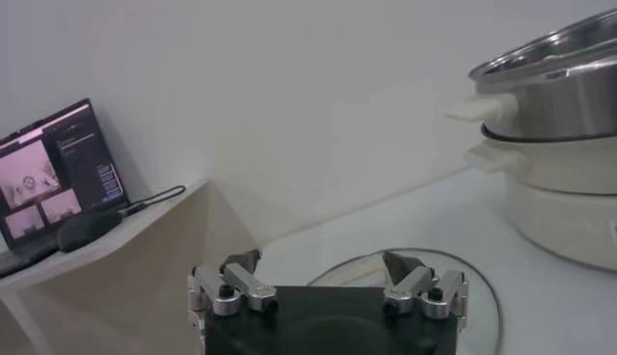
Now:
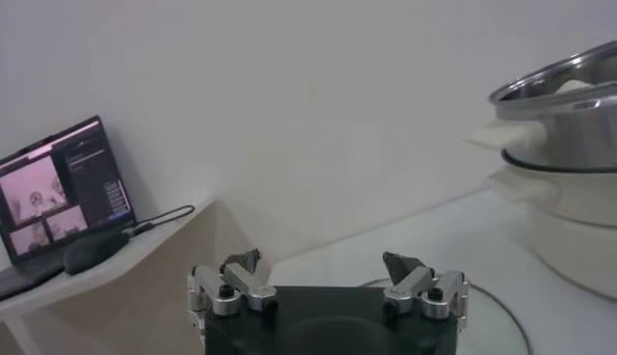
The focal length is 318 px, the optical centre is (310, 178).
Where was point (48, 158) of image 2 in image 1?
[39, 142]
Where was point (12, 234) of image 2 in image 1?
[7, 219]
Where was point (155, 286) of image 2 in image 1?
[151, 266]
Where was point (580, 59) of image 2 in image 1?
[557, 36]
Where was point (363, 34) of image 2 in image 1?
[351, 13]
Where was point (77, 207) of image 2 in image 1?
[70, 190]
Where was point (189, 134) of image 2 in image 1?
[179, 116]
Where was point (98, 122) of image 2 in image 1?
[88, 105]
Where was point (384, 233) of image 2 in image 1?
[372, 211]
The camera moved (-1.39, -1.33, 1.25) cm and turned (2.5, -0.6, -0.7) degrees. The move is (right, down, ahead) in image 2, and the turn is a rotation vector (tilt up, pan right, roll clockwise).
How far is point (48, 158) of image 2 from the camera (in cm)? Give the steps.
Same point in image 1: (39, 142)
Lens distortion: small
With the camera's turn undone = (39, 142) rotated by (-2.5, 0.6, 0.7) degrees = (46, 153)
Disparity in y = 153 - 158 = -5 px, too small to triangulate
Depth by eye: about 73.8 cm
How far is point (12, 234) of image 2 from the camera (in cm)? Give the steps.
Same point in image 1: (7, 219)
Lens distortion: small
With the camera's turn undone = (7, 219) rotated by (-2.5, 0.6, 0.7) degrees = (11, 229)
Disparity in y = 229 - 234 = -5 px, too small to triangulate
Depth by eye: about 77.2 cm
